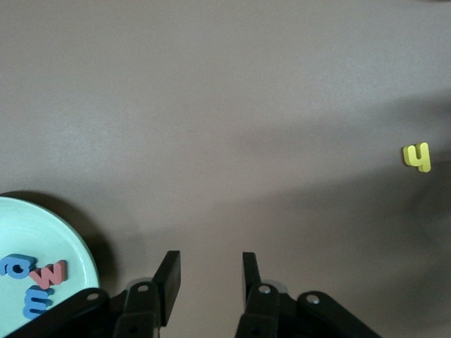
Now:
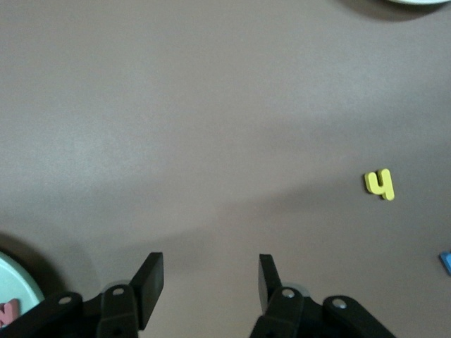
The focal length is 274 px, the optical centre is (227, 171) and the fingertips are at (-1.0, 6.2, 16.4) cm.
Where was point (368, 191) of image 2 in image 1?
[406, 164]
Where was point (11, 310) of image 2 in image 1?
[60, 269]
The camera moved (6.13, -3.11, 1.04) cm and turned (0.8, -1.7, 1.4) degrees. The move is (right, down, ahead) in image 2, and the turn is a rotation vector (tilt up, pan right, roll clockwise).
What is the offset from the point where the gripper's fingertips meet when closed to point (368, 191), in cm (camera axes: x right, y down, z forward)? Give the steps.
Same point in image 1: (406, 164)
Lens distortion: small
Without the rotation = (406, 164) rotated by (-0.8, 1.7, -1.4) degrees = (418, 163)
Parallax in x = 418 - 368 = 50 px
Pixels from centre = 418 - 227 = 191 px
Depth = (focal length * move right - pixels from centre * move ahead) / parallax = (274 * 6.13 - 191 * 1.04) / 50 = (1679.62 - 198.64) / 50 = 1480.98 / 50 = 29.6 cm
Right of the camera = (x - centre x) * depth / focal length = (368 - 227) * 29.6 / 274 = 15.2 cm
Down from the camera = (y - centre y) * depth / focal length = (191 - 171) * 29.6 / 274 = 2.2 cm
From the fingertips = (right, down, depth) - fingertips = (15.2, 2.2, 29.6) - (-1.0, 6.2, 16.4) = (16.2, -4.0, 13.2) cm
Between the fingers? no
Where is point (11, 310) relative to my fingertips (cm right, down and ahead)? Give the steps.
Same point in image 1: (60, 269)
Lens distortion: small
Without the rotation = (60, 269) rotated by (-0.8, 1.7, -1.4) degrees = (73, 276)
Parallax in x = 73 - 11 = 62 px
Pixels from centre = 73 - 227 = -154 px
Depth = (focal length * move right - pixels from centre * move ahead) / parallax = (274 * 6.13 - (-154) * 1.04) / 62 = (1679.62 - (-160.16)) / 62 = 1839.78 / 62 = 29.7 cm
Right of the camera: about -23.6 cm
Down from the camera: about 15.1 cm
From the fingertips = (right, down, depth) - fingertips = (-23.6, 15.1, 29.7) - (-1.0, 6.2, 16.4) = (-22.6, 8.9, 13.3) cm
Between the fingers? no
